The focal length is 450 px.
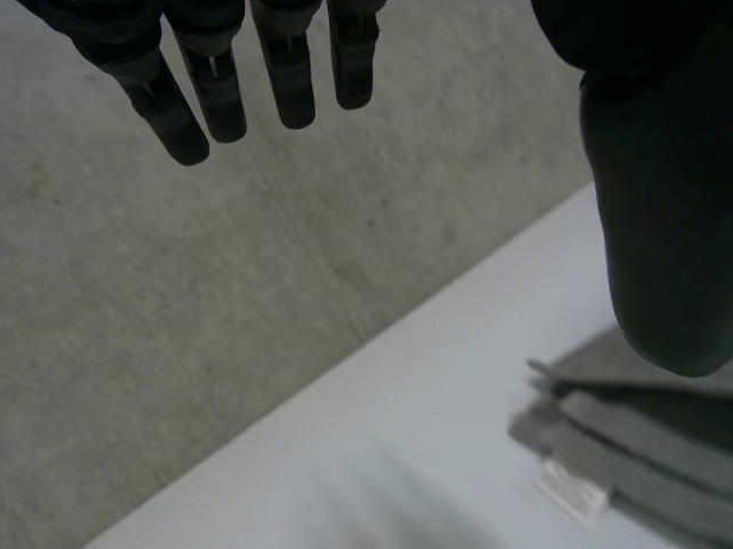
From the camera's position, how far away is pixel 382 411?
47.8cm

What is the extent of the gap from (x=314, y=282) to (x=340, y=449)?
27.0 centimetres

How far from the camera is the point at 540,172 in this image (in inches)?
32.07

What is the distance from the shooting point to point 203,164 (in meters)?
0.60

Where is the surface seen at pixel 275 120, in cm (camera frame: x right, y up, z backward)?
(-12.9, 21.9, -64.1)

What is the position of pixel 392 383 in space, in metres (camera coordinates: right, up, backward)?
(0.031, -0.127, -0.522)

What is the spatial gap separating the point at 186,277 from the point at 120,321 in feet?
0.32

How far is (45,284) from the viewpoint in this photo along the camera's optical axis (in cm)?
53.8

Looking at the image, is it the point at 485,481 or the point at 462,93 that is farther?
the point at 462,93

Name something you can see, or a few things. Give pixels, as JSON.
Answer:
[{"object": "towel", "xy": [643, 459]}, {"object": "small white label", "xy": [573, 489]}]

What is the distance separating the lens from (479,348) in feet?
1.61

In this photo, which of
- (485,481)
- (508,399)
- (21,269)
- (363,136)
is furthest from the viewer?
(363,136)

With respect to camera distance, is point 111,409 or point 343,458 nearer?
point 343,458

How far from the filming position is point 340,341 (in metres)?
0.68

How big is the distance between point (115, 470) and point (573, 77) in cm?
97.7

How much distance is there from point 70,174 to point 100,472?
37.2 cm

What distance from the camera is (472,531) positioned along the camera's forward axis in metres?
0.28

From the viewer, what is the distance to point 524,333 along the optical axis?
0.47 meters
